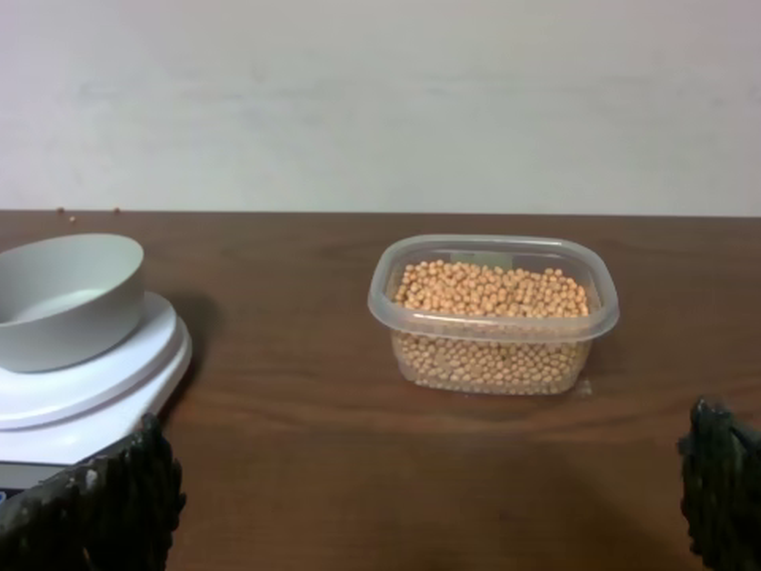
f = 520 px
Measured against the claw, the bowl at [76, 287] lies left.
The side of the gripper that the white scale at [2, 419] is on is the left.
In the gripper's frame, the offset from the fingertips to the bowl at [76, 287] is 26.4 cm to the left, 9.5 cm down and 28.0 cm forward.
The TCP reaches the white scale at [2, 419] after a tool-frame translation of 24.1 cm to the left, 12.3 cm down and 16.1 cm forward.
